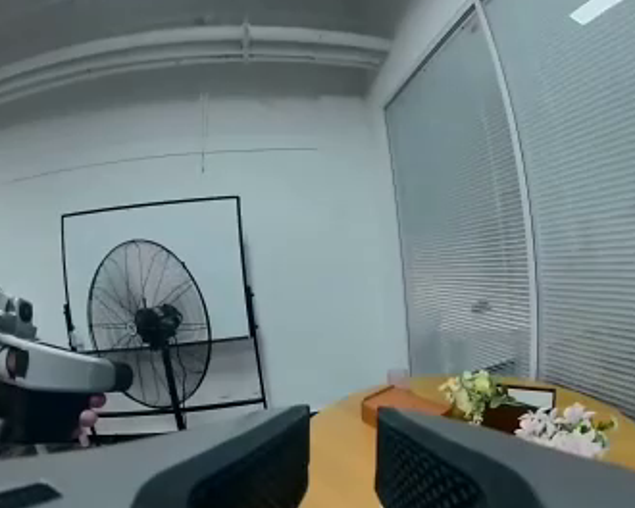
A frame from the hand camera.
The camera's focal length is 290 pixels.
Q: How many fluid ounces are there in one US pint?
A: There are 16 US fluid ounces in one US pint.
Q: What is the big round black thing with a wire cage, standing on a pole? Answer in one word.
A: Fan
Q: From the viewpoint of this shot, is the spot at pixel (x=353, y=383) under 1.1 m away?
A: No
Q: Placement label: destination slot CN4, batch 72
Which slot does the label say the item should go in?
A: The label says it should go in slot CN4.
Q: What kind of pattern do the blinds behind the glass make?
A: Thin horizontal stripes
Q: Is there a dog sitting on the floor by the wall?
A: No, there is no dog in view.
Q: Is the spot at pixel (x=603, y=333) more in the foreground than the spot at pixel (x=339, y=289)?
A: Yes
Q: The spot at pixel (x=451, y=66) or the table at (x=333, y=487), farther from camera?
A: The spot at pixel (x=451, y=66)
